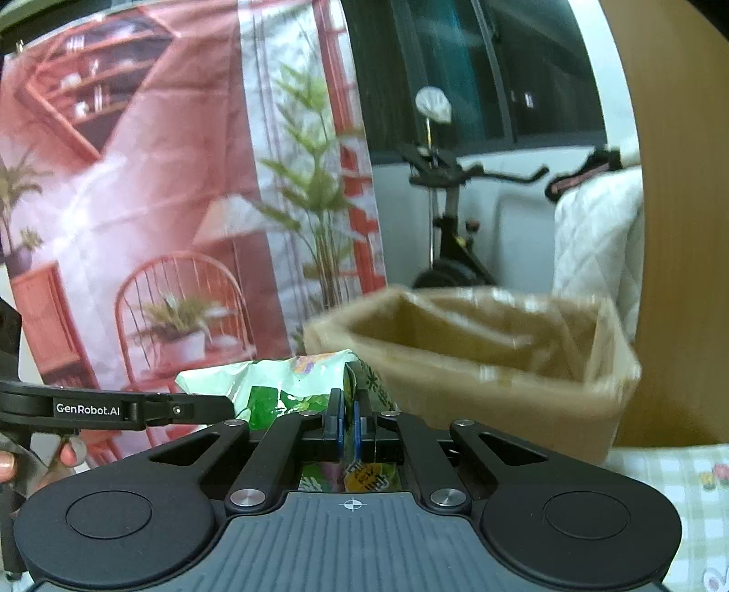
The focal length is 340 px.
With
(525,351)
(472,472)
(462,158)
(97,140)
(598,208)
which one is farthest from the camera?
(462,158)

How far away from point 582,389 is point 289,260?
97.8 cm

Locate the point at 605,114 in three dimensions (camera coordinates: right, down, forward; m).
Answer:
(0.858, -0.669, 0.745)

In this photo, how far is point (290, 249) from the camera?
3.464 feet

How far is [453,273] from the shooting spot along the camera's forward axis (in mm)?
1254

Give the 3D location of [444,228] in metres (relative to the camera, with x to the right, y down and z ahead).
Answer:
(0.366, -0.335, 1.267)

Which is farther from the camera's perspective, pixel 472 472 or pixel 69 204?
pixel 69 204

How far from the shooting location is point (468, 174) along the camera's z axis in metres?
0.841

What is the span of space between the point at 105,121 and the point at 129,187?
0.780 ft

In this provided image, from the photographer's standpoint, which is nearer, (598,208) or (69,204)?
(598,208)

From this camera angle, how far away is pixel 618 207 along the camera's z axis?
1.651ft

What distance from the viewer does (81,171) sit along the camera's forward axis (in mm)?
688

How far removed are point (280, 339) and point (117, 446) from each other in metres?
0.680

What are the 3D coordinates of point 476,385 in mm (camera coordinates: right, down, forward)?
(85, 48, 213)

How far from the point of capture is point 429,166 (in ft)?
3.831

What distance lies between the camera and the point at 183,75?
748 mm

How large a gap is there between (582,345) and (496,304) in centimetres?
12.2

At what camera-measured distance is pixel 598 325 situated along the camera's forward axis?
0.308 meters

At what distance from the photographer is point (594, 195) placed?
571 mm

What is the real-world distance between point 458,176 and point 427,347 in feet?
2.051

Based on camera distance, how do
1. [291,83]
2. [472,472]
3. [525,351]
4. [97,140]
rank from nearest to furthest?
[472,472] < [525,351] < [97,140] < [291,83]

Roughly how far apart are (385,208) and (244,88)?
91.5 cm
